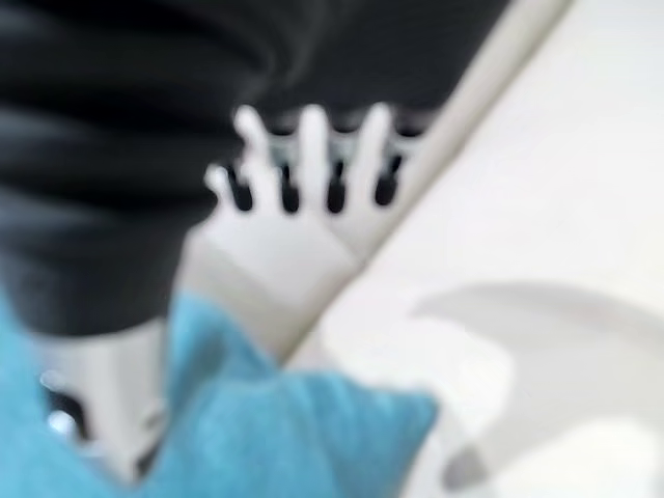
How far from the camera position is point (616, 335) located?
15.7 cm

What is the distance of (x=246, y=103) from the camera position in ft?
0.190

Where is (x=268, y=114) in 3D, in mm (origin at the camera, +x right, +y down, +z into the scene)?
(-15, -47, 103)

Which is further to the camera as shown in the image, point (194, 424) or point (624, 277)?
point (624, 277)

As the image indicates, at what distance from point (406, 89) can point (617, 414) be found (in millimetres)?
159

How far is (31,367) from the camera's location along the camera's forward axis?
123mm

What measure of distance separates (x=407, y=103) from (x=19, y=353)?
0.531 feet

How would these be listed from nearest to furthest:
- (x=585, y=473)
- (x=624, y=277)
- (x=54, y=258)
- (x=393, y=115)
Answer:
(x=54, y=258) < (x=393, y=115) < (x=585, y=473) < (x=624, y=277)

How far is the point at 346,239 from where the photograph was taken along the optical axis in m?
0.506

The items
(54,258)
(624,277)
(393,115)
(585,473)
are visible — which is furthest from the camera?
(624,277)

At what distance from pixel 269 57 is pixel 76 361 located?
0.209 feet

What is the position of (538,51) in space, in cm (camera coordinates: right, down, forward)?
(35.1, -33.7, 51.6)

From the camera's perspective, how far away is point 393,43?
71 millimetres

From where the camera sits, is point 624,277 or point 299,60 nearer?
point 299,60

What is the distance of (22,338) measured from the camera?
129mm

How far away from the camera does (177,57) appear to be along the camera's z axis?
43 millimetres

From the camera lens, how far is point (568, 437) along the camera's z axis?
0.144 metres

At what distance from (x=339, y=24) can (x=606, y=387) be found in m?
0.181

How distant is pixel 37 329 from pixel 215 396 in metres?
0.073

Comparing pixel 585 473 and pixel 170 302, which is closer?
pixel 170 302

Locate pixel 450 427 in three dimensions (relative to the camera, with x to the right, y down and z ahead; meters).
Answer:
(0.075, 0.092, 0.185)

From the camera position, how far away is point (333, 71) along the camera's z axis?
0.254ft

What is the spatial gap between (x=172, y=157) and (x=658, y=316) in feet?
0.687
